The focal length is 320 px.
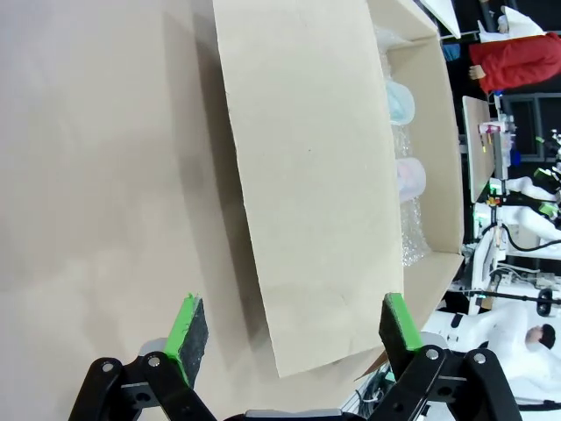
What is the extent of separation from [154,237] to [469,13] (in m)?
4.860

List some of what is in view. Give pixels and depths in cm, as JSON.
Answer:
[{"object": "mint case", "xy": [401, 101], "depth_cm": 43.0}]

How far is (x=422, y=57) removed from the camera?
41.8 cm

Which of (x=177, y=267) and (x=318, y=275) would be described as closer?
(x=177, y=267)

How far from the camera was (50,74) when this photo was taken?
0.488 feet

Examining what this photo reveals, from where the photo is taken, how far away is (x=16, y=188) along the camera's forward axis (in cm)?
14.1

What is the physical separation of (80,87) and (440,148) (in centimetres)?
47.1

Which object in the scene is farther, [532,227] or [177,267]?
[532,227]

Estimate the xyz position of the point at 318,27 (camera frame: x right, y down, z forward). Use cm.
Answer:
(3.0, -14.6, 21.7)

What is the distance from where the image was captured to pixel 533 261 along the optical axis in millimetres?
3511

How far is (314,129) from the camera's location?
0.754ft

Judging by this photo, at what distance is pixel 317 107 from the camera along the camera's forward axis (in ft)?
0.746

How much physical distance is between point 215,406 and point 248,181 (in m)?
0.203

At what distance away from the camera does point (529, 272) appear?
140.50 inches

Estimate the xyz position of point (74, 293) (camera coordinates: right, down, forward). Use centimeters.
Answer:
(-13.2, 5.0, 17.0)

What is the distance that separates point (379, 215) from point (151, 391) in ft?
0.705

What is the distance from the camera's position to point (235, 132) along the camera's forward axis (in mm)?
217

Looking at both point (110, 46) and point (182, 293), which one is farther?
point (182, 293)
